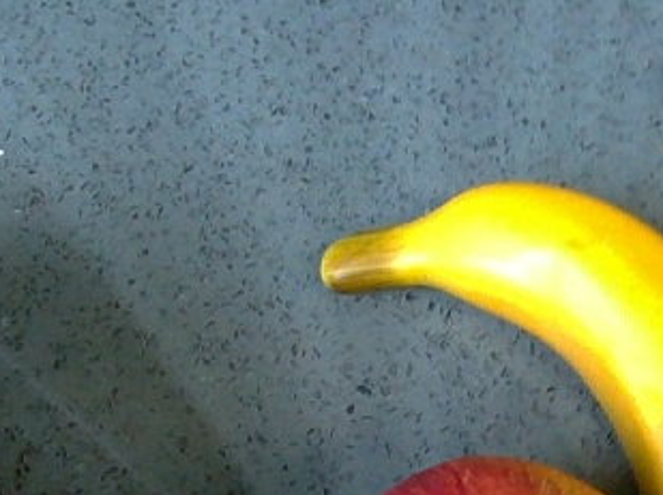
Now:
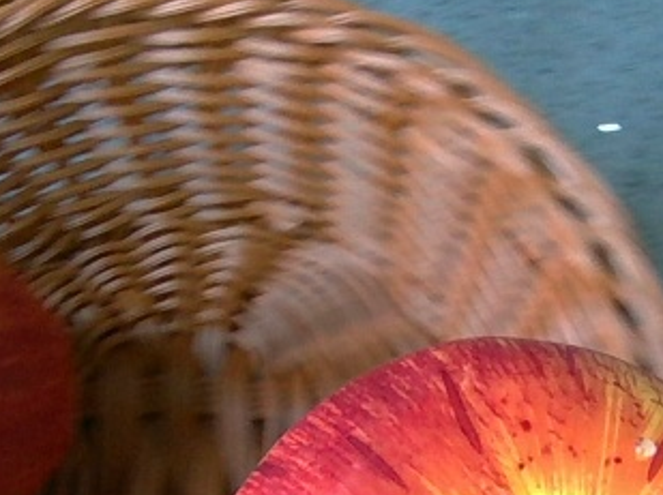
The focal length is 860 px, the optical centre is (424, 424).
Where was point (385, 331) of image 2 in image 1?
out of view
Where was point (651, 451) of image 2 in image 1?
moved
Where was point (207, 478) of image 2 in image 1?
out of view
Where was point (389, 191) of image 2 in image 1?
out of view
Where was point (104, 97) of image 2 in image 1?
out of view
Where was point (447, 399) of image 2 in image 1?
moved
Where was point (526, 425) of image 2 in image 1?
moved
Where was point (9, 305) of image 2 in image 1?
out of view
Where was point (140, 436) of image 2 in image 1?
out of view
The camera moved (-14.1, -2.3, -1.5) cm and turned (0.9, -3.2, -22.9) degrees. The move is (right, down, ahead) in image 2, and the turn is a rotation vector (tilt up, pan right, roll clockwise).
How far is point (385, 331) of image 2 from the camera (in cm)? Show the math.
Same point in image 1: out of view, so can't triangulate
Depth by eye: about 24.0 cm
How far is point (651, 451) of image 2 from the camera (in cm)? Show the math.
Same point in image 1: it moved, so can't triangulate
Depth by eye: about 8.3 cm
